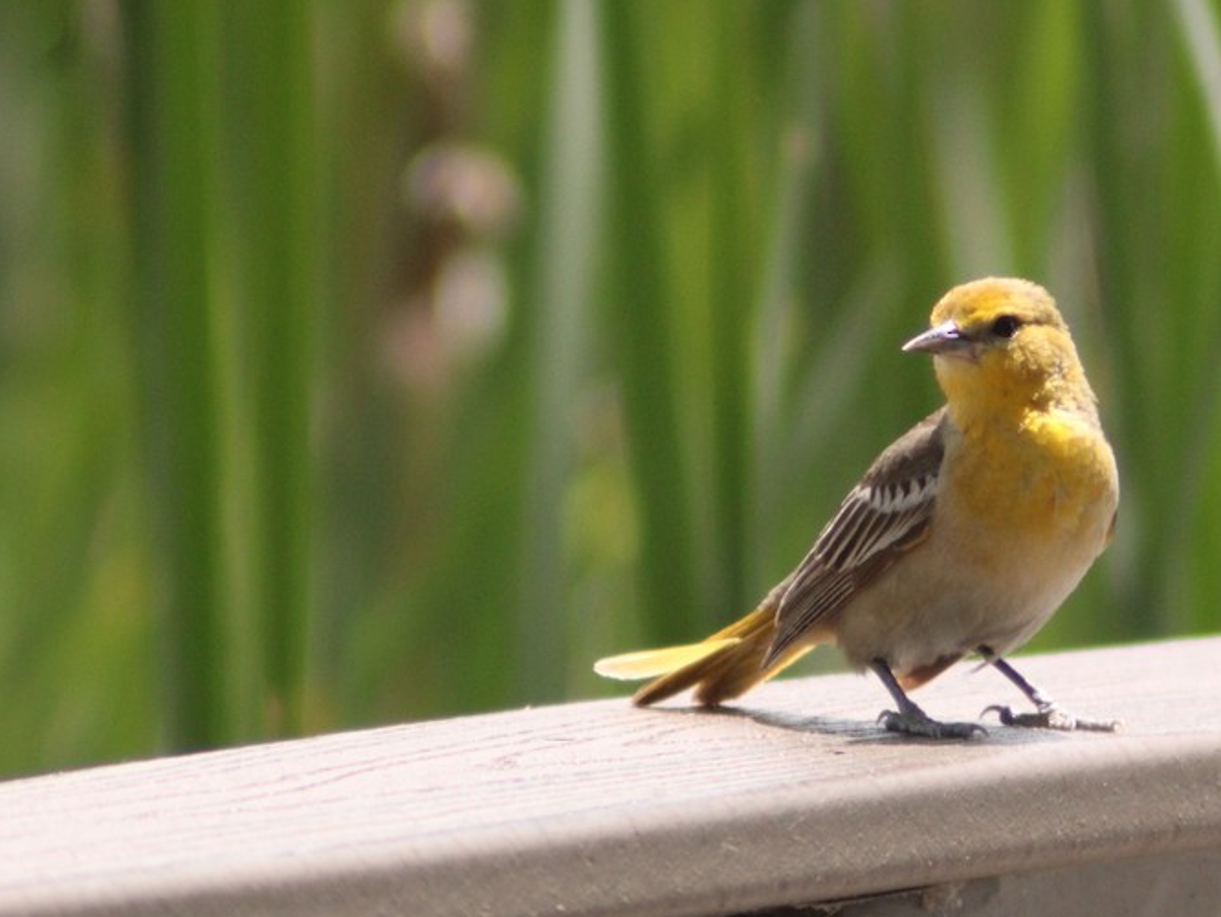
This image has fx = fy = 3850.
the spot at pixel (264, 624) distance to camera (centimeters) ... 97
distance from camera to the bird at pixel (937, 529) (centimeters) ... 101
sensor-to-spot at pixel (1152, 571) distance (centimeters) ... 107
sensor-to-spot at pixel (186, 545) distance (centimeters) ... 96
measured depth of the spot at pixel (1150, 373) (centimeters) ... 107
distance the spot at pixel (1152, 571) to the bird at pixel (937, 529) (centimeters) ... 9
